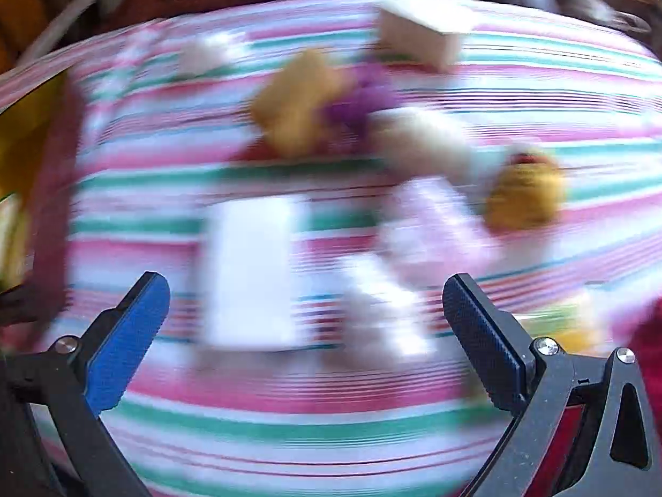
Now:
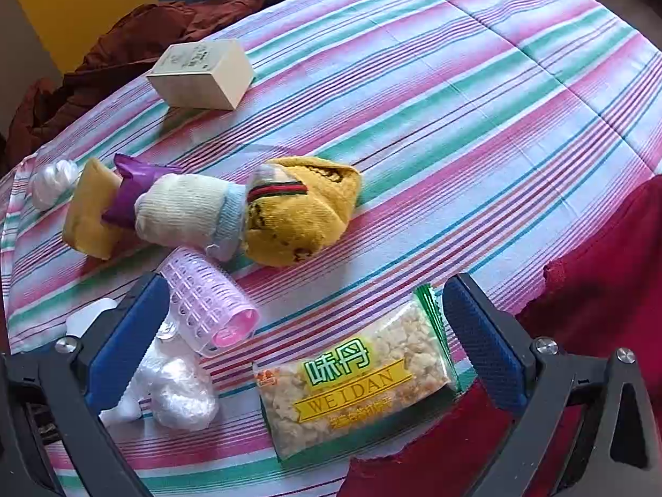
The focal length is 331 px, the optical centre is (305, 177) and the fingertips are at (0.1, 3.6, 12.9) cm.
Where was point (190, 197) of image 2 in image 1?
[444, 135]
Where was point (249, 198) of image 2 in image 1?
[515, 160]
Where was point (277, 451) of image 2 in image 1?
[464, 402]
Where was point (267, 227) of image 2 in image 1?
[531, 189]
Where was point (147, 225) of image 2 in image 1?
[398, 143]
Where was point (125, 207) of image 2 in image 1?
[355, 113]
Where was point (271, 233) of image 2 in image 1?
[530, 196]
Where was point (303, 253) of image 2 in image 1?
[531, 223]
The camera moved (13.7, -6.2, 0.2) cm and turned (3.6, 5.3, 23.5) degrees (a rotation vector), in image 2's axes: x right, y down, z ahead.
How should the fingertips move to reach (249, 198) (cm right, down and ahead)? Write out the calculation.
In image 1: (515, 160)
Lens distortion: too large to triangulate
Depth ≈ 18.7 cm
Right of the camera = (x − centre x) × depth / focal length = (249 − 305) × 18.7 / 331 = -3.2 cm
Down from the camera = (y − centre y) × depth / focal length = (198 − 177) × 18.7 / 331 = 1.2 cm
Offset = (right, down, depth) − fingertips = (-3.2, 1.2, 18.7) − (0.1, 3.6, 12.9) = (-3.3, -2.4, 5.8) cm
Between the fingers? no
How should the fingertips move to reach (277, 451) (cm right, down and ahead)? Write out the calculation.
In image 1: (464, 402)
Lens distortion: too large to triangulate
Depth ≈ 13.1 cm
Right of the camera ≈ -1.5 cm
Down from the camera ≈ 14.6 cm
Offset = (right, down, depth) − fingertips = (-1.5, 14.6, 13.1) − (0.1, 3.6, 12.9) = (-1.6, 11.0, 0.2) cm
Between the fingers? no
